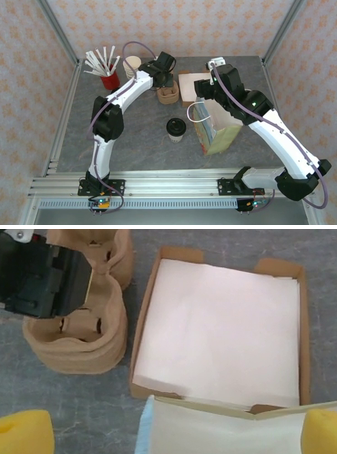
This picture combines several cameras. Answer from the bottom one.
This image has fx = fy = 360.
find the forward offset of the napkin box at (222,326) from the fingertips along the gripper's pointing direction
Report lengths in m.

0.335

Would the gripper have to move left or right to meet the napkin box at (222,326)?

right

